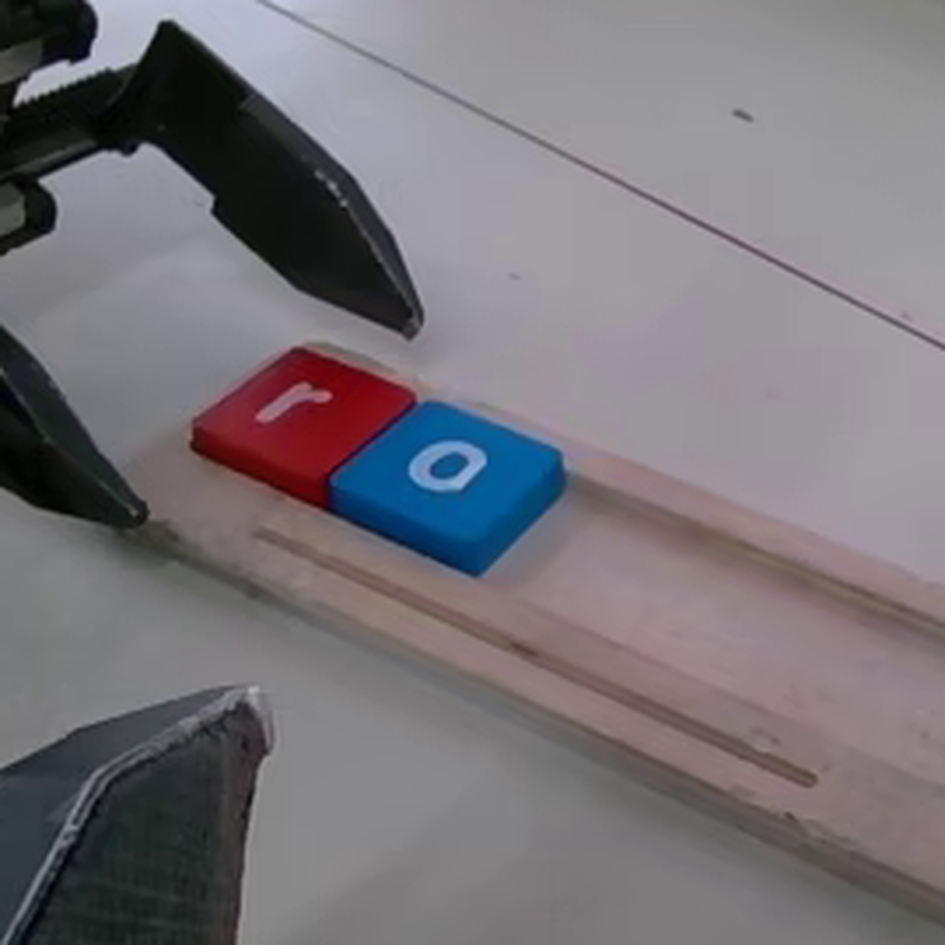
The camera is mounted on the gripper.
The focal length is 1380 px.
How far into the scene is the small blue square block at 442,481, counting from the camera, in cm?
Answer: It's about 23.8 centimeters away.
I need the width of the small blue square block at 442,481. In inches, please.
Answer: The small blue square block at 442,481: about 1.3 inches.
